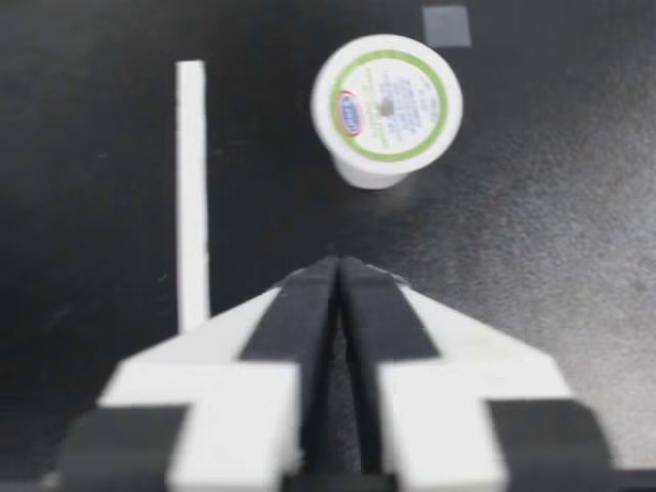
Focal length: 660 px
Judging from the image, how far is pixel (423,244) from pixel (614,418) (centimetres)? 9.1 cm
Judging from the image, how far is pixel (408,25) from pixel (289,164) (centimetres)? 7.5 cm
Judging from the image, how far is pixel (12,375) from pixel (540,331) (centimetres)? 18.6 cm
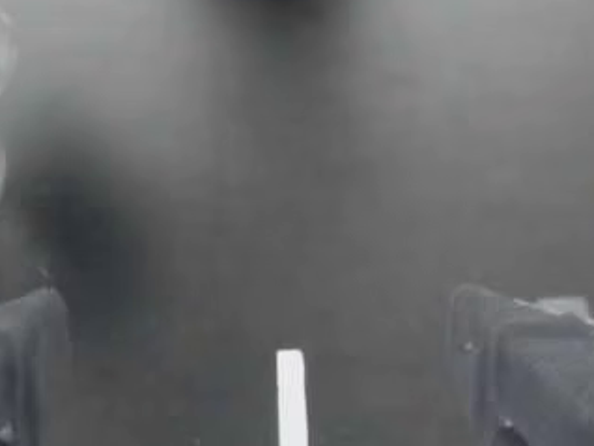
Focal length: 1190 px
Judging from the image, how far is pixel (494,165) from pixel (479,168) (centimetres)? 0.7 cm
Judging from the image, how far is pixel (288,27) from pixel (372,96) (centimetres)? 5.9 cm
Judging from the image, how far is pixel (421,62) from pixel (460,77) (centimetres)? 2.0 cm
